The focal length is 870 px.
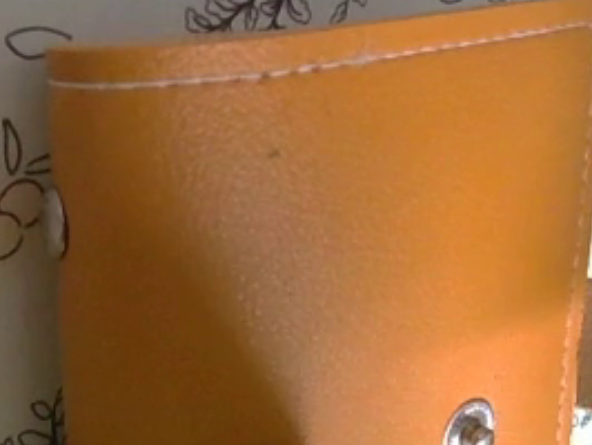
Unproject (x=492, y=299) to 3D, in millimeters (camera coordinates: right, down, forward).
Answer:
(23, 9, 109)

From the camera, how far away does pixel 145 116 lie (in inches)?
2.83

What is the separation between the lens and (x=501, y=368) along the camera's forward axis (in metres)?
0.11

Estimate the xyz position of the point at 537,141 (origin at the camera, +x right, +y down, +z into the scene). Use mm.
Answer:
(28, -10, 107)

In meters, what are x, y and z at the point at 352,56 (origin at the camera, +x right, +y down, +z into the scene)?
(0.005, -0.016, 0.084)

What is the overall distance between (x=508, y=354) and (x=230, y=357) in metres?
0.04

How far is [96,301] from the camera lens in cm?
7.6

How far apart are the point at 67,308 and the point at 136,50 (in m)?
0.03

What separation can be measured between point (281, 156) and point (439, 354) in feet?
0.12

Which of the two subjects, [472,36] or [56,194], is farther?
[472,36]

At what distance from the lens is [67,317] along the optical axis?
0.08 meters

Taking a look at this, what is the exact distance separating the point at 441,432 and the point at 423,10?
0.176ft

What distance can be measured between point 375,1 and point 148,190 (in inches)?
1.91

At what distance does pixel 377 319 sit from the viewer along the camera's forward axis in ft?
0.31

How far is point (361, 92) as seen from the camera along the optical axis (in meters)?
0.09

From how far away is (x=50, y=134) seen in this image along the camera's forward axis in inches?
3.21

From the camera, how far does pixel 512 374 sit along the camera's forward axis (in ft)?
0.38

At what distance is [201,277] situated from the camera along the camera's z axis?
0.259ft

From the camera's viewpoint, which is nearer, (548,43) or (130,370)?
(130,370)

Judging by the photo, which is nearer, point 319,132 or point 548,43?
point 319,132

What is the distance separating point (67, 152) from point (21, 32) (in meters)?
0.01
